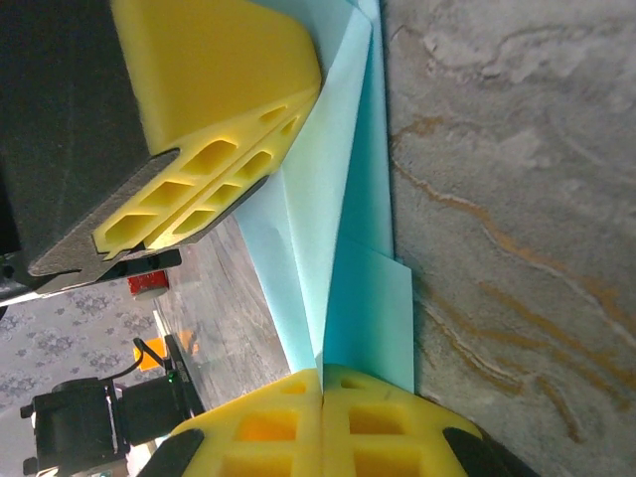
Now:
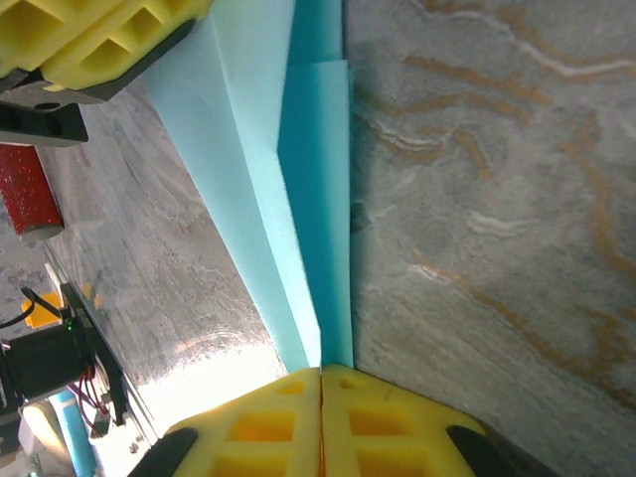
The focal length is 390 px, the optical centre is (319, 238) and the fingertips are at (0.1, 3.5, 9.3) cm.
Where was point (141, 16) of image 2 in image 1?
[222, 189]
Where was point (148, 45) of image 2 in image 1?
[229, 202]
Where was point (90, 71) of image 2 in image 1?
[182, 232]
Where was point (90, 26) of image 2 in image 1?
[180, 208]
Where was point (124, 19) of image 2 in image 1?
[208, 195]
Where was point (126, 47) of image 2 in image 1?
[211, 209]
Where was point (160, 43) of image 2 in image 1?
[239, 197]
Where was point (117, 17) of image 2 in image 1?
[202, 197]
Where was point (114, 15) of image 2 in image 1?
[200, 196]
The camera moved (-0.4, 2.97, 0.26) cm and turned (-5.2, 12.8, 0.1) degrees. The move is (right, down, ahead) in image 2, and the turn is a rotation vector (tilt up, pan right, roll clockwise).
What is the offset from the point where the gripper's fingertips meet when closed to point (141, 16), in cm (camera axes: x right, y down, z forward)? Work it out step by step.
Same point in image 1: (222, 189)
Lens distortion: small
With the camera's turn undone = (222, 189) rotated by (5.2, -12.8, -0.1) degrees = (119, 147)
Disparity in y = 147 - 16 = 131 px
Pixels from centre = 147 - 238 = -91 px
Depth = (focal length * move down - pixels from centre * move ahead) / disparity = (390 * 2.97 - (-91) * 0.26) / 131 = (1158.3 - (-23.66)) / 131 = 1181.96 / 131 = 9.0 cm
Right of the camera = (x - centre x) * depth / focal length = (141 - 319) * 9.0 / 390 = -4.1 cm
Down from the camera = (y - centre y) * depth / focal length = (16 - 238) * 9.0 / 390 = -5.1 cm
Offset = (right, down, depth) - fingertips = (-4.1, -5.1, 9.0) - (0.1, 3.5, 9.3) = (-4.2, -8.6, -0.3) cm
Between the fingers? no
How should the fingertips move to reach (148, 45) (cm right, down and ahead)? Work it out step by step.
Same point in image 1: (229, 202)
Lens distortion: small
With the camera's turn undone = (229, 202) rotated by (5.2, -12.8, -0.1) degrees = (128, 161)
Disparity in y = 161 - 45 = 116 px
Pixels from centre = 161 - 238 = -77 px
Depth = (focal length * move down - pixels from centre * move ahead) / disparity = (390 * 2.97 - (-77) * 0.26) / 116 = (1158.3 - (-20.02)) / 116 = 1178.32 / 116 = 10.2 cm
Right of the camera = (x - centre x) * depth / focal length = (148 - 319) * 10.2 / 390 = -4.5 cm
Down from the camera = (y - centre y) * depth / focal length = (45 - 238) * 10.2 / 390 = -5.0 cm
Offset = (right, down, depth) - fingertips = (-4.5, -5.0, 10.2) - (0.1, 3.5, 9.3) = (-4.6, -8.5, 0.9) cm
Between the fingers? no
